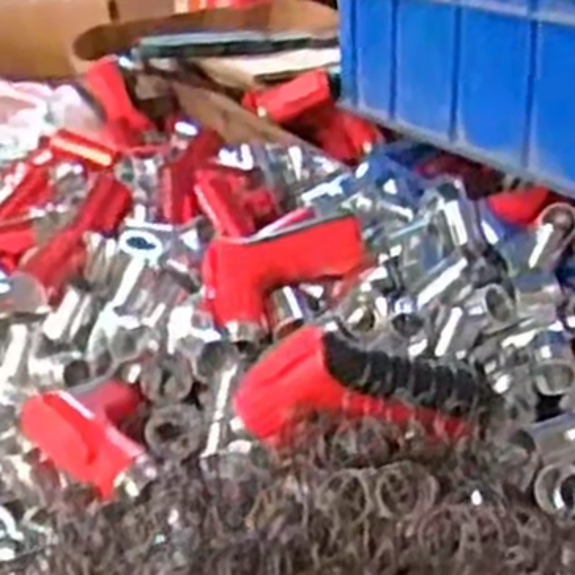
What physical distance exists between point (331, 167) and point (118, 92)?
1.051 ft

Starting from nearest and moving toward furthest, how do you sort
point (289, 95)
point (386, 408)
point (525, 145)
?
point (386, 408) < point (525, 145) < point (289, 95)

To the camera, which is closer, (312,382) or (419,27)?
(312,382)

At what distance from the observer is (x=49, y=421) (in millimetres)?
592

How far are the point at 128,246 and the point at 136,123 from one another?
0.383 metres

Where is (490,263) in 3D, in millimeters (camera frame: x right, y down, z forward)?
(146, -17, 784)

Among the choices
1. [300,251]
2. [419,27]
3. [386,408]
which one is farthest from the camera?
[419,27]

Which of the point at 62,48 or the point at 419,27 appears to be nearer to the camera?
the point at 419,27

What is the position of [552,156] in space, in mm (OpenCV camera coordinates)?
(194, -96, 799)

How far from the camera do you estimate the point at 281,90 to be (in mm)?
1071

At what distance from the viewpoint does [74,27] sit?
2.729 meters

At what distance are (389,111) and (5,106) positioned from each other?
1.643 ft

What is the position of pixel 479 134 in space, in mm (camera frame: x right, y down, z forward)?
(154, -123, 877)

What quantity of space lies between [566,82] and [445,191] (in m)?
0.133

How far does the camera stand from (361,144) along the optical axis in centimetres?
109.1

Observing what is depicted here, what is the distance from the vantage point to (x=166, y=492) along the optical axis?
0.587 m

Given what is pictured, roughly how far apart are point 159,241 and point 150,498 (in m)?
0.262

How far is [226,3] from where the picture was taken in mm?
2877

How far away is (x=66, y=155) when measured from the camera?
1.021 metres

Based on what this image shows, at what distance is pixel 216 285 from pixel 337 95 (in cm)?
38.3

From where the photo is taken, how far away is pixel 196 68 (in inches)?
47.88

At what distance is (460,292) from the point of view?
29.04 inches

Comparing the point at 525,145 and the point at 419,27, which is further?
the point at 419,27
